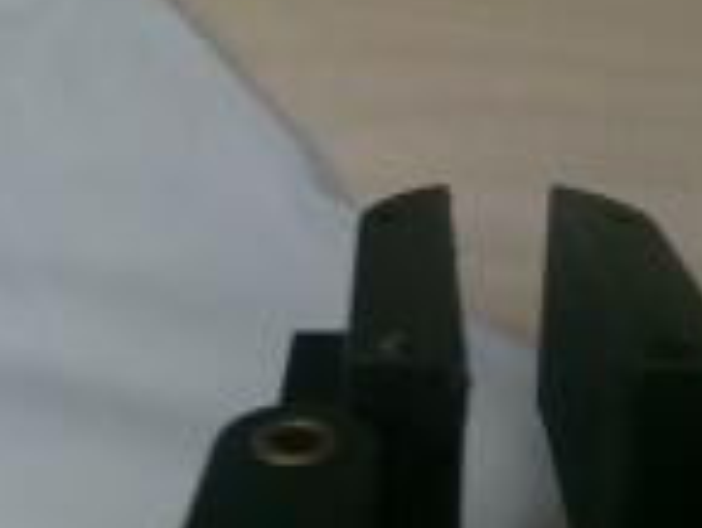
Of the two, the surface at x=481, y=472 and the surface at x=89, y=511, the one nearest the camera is the surface at x=481, y=472.
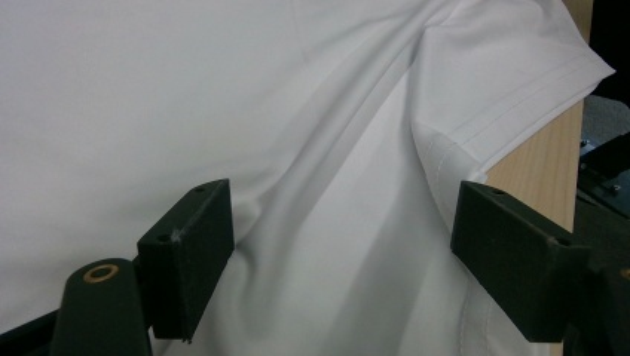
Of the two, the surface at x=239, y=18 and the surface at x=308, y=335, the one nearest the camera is the surface at x=308, y=335.
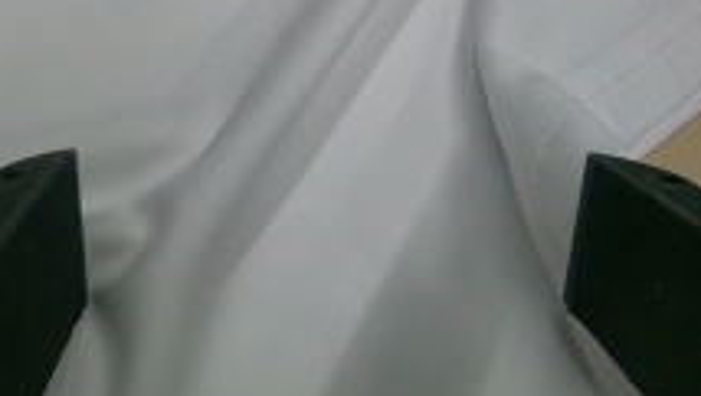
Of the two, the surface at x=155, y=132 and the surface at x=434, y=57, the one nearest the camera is the surface at x=155, y=132.
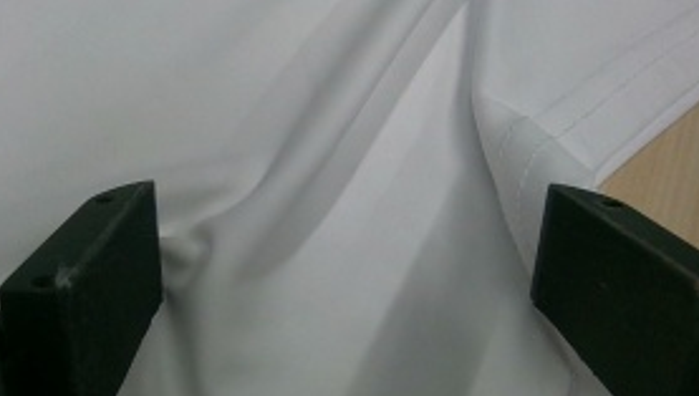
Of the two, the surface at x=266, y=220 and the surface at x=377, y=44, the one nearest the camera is the surface at x=266, y=220.
